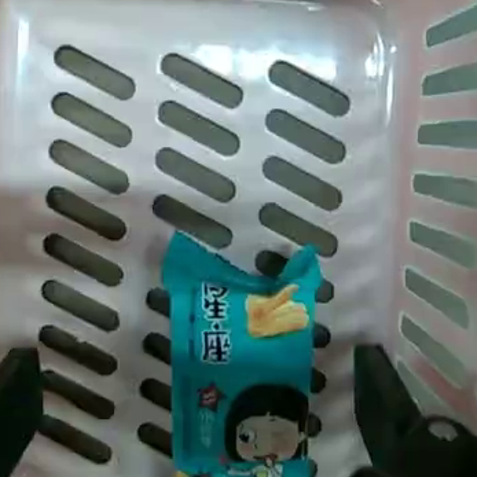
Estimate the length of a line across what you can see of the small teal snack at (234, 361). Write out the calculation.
Real size: about 4.6 cm
Endpoints: (172, 361), (312, 361)
Size in pixels = 312 - 172 = 140 px
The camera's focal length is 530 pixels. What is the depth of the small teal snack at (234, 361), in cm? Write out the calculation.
Distance = focal length * real size / size in pixels = 530 * 4.6 / 140 = 17.4 cm
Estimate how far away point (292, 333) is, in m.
0.17
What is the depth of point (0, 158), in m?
0.20
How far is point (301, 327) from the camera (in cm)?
17.2
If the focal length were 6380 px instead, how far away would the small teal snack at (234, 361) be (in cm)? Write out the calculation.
Distance = focal length * real size / size in pixels = 6380 * 4.6 / 140 = 209.6 cm
